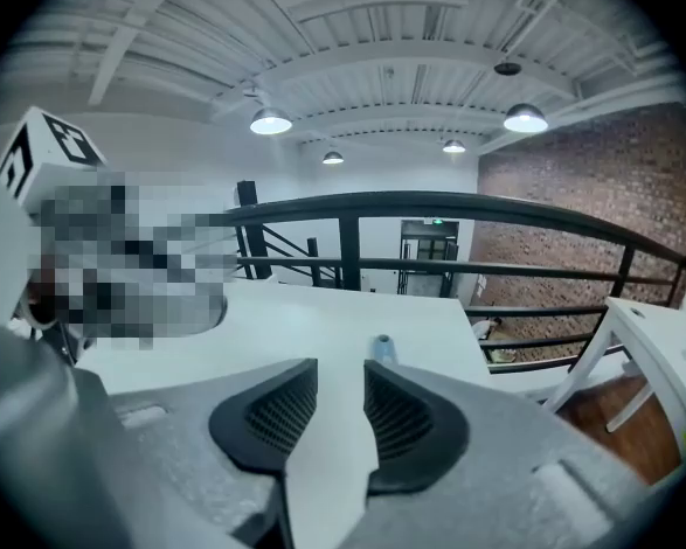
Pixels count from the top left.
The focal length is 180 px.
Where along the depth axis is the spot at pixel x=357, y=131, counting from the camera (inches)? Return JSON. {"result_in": 152.9}
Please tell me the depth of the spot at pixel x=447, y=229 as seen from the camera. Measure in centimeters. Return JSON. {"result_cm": 499.3}
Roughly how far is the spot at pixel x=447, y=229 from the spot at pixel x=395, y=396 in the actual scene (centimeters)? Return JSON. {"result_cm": 606.2}
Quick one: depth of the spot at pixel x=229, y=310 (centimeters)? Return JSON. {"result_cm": 35.0}
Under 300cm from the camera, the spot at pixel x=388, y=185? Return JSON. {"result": false}
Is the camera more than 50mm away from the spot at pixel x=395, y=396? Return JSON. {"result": true}
